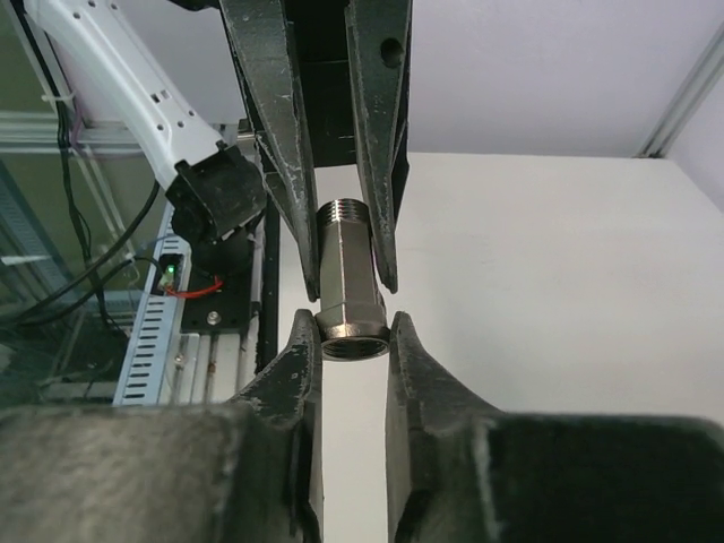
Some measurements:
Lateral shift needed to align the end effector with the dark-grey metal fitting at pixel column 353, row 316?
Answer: 0.2 cm to the left to line up with the dark-grey metal fitting.
